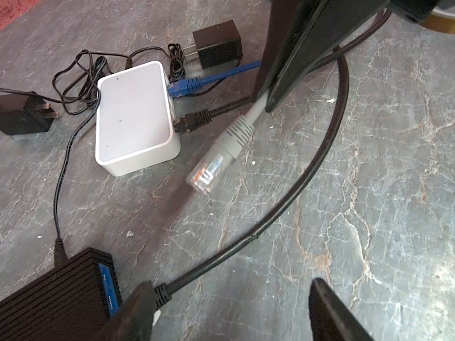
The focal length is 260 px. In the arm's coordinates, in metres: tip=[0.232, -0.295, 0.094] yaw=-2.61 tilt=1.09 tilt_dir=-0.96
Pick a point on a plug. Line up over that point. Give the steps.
Plug: pixel (17, 113)
Going straight down, the gripper lands at: (249, 315)
Error right in the image ≈ -0.219 m
Error up in the image ≈ 0.162 m
Image right, in the arm's axes = (cos(yaw), sin(yaw)) = (cos(-2.61), sin(-2.61)) = (-0.862, -0.507)
Image up, in the arm's axes = (-sin(yaw), cos(yaw)) = (0.507, -0.862)
Move = error right · image right + error up · image up = -0.219 · (-0.862, -0.507) + 0.162 · (0.507, -0.862) = (0.271, -0.029) m
Target = tip + move = (0.232, -0.295) + (0.271, -0.029) = (0.503, -0.324) m
Length of the move = √(0.271² + (-0.029)²) = 0.273 m
Lined up to begin with (within 0.02 m)? 0.273 ≥ 0.02, so no
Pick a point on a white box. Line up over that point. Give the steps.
White box: pixel (136, 138)
Going straight down, the gripper lands at: (249, 315)
Error right in the image ≈ -0.089 m
Error up in the image ≈ 0.123 m
Image right, in the arm's axes = (cos(yaw), sin(yaw)) = (cos(-2.61), sin(-2.61)) = (-0.862, -0.507)
Image up, in the arm's axes = (-sin(yaw), cos(yaw)) = (0.507, -0.862)
Move = error right · image right + error up · image up = -0.089 · (-0.862, -0.507) + 0.123 · (0.507, -0.862) = (0.139, -0.061) m
Target = tip + move = (0.232, -0.295) + (0.139, -0.061) = (0.371, -0.356) m
Length of the move = √(0.139² + (-0.061)²) = 0.152 m
Lined up to begin with (within 0.02 m)? 0.152 ≥ 0.02, so no
